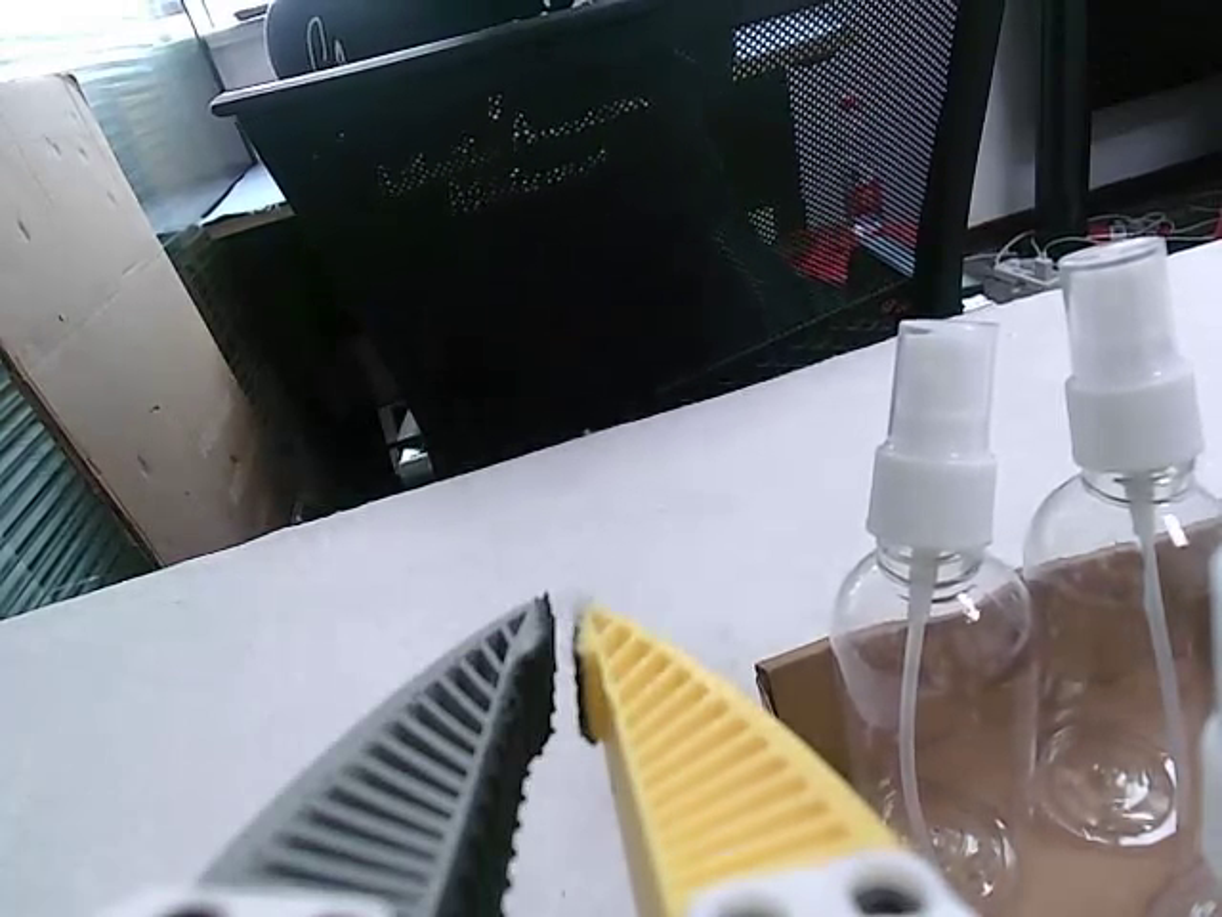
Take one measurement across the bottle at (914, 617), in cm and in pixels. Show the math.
Physical size ≈ 4.0 cm
Edge pixels: (835, 617), (1032, 617)
Apparent size = 1032 − 835 = 197 px
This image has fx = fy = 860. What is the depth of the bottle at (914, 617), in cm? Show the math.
Depth = focal length × physical size ÷ apparent size = 860 × 4.0 ÷ 197 = 17.5 cm
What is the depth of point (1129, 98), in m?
1.941
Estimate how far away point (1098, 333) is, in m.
0.170
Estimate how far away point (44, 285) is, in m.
1.033
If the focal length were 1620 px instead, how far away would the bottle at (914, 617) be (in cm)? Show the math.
Depth = focal length × physical size ÷ apparent size = 1620 × 4.0 ÷ 197 = 32.9 cm
